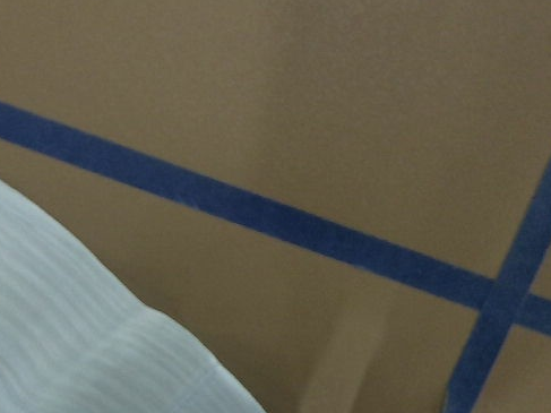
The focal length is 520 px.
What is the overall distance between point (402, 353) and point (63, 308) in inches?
3.92

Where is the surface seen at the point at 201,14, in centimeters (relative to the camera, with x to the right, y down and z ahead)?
(-2.0, -5.2, 14.3)

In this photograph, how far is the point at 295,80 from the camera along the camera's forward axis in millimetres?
145

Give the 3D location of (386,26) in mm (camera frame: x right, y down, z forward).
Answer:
(30, -48, 143)

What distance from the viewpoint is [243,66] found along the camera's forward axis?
14.4cm

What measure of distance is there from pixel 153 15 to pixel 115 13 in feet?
0.034

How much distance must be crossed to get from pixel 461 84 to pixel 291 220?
0.194ft

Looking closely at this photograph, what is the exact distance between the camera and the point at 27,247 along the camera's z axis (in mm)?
148

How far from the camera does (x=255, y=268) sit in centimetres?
15.1

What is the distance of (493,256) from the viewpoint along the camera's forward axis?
0.494ft

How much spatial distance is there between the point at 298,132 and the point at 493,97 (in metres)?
0.054

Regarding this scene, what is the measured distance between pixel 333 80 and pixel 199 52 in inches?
1.47

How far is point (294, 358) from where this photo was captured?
154mm

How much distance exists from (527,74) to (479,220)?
1.62 inches

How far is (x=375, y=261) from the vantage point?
0.151 m

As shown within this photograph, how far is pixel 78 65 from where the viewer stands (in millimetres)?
144

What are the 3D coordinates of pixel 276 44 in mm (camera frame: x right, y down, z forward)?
(0, -44, 144)

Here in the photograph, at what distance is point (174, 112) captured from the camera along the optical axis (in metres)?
0.146
